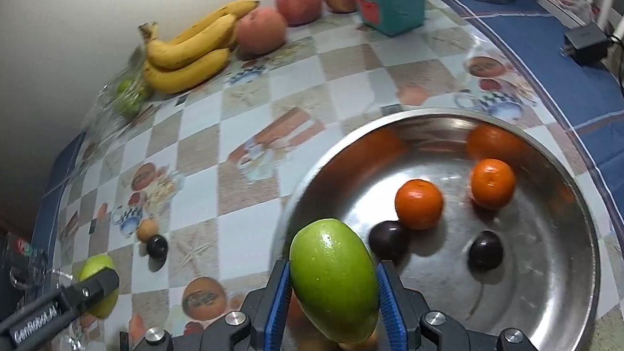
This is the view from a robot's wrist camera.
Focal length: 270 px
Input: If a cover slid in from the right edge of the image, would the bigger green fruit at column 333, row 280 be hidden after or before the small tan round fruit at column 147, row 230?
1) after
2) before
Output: 2) before
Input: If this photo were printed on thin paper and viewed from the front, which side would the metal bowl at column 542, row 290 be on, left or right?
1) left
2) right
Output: 2) right
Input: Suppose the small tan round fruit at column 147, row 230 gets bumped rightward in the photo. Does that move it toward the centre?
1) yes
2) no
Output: 1) yes
